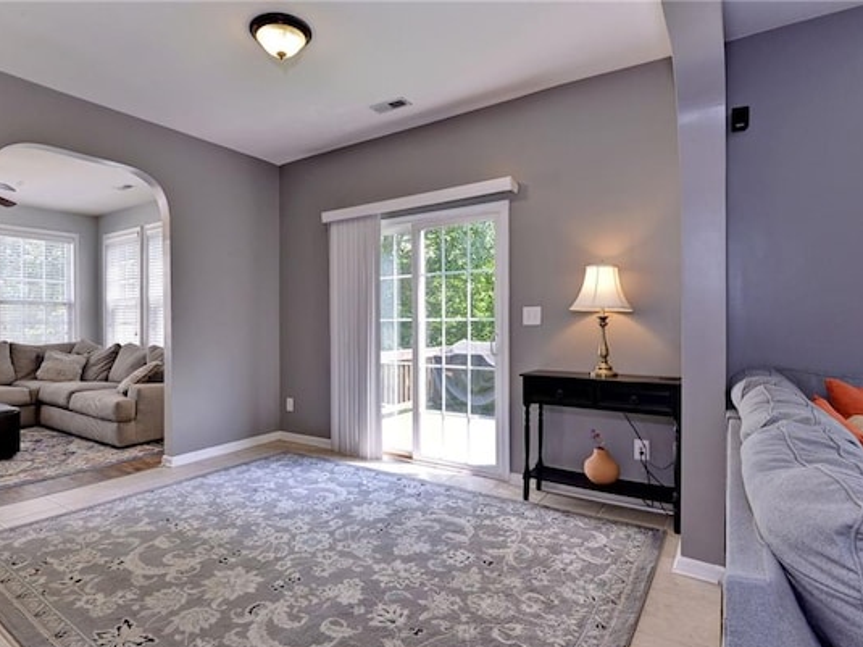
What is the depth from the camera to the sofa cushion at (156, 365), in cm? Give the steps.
Opposite edges: (155, 344), (152, 383)
Actual size across the line of sight: about 40.3 cm
Size in pixels = sqrt((155 - 152)^2 + (383 - 344)^2) = 39 px
Focal length: about 500 px
Distance from the camera = focal length * actual size / size in pixels = 500 * 40.3 / 39 = 516.7 cm
